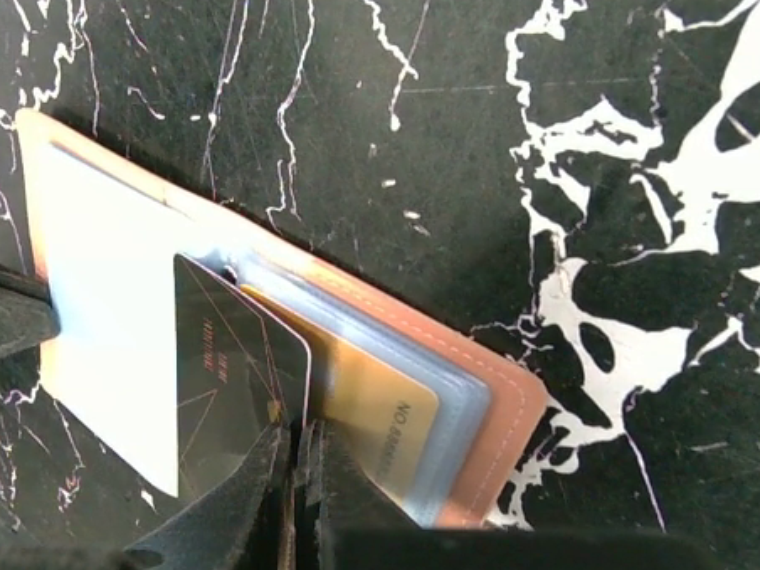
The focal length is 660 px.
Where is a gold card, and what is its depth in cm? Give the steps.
Position in the image: (380, 411)
Endpoints: (253, 287), (421, 455)
Apparent span = √((421 − 253)² + (455 − 287)²) = 238 px
Actual span ≈ 5.3 cm
Depth = focal length × actual span ÷ apparent span = 660 × 5.3 ÷ 238 = 14.7 cm
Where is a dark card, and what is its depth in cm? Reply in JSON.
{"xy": [242, 360], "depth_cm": 15.8}
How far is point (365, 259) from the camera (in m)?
0.141
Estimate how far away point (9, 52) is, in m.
0.183
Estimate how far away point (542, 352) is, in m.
0.126
